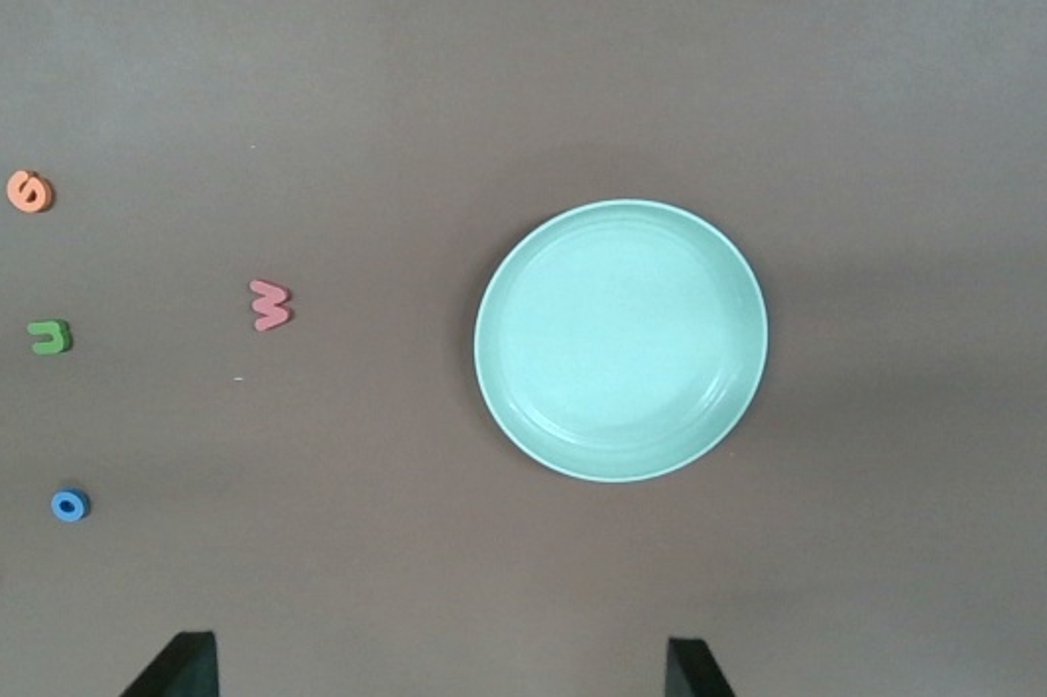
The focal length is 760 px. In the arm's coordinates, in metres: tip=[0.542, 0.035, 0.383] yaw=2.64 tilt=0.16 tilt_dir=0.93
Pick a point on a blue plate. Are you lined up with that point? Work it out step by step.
Blue plate: at (622, 333)
Spot straight below the gripper: (489, 316)
Offset right in the picture ≈ 0.092 m
Offset up in the picture ≈ -0.016 m
Picture right, in the arm's axes = (cos(yaw), sin(yaw)) = (cos(2.64), sin(2.64)) = (-0.877, 0.481)
Picture up, in the arm's axes = (-sin(yaw), cos(yaw)) = (-0.481, -0.877)
Move = offset right × picture right + offset up × picture up = 0.092 × (-0.877, 0.481) + (-0.016) × (-0.481, -0.877) = (-0.073, 0.058) m
Target = tip + move = (0.542, 0.035) + (-0.073, 0.058) = (0.469, 0.093) m
Distance to move = √((-0.073)² + 0.058²) = 0.093 m
Lined up (within 0.02 m)? 0.093 ≥ 0.02, so no
